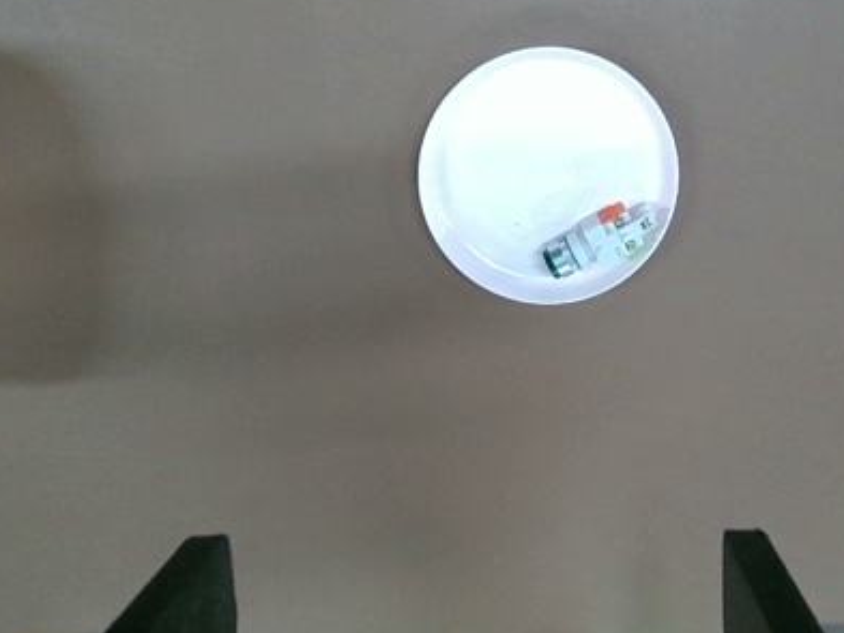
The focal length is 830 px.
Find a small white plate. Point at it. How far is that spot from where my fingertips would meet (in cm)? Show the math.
Where the fingertips would meet: pixel (478, 547), depth ≈ 16.4 cm
Small white plate: pixel (550, 136), depth ≈ 60.4 cm
Forward = object depth − fingertip depth = 60.4 − 16.4 = 44.0 cm
Right of the fingertips ≈ 2.4 cm
Down from the fingertips ≈ -13.9 cm
Distance = √(forward² + right² + down²) = √(44.0² + 2.4² + (-13.9)²) = 46.2 cm
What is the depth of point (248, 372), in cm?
64.8
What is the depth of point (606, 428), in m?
0.663
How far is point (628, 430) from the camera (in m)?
0.664
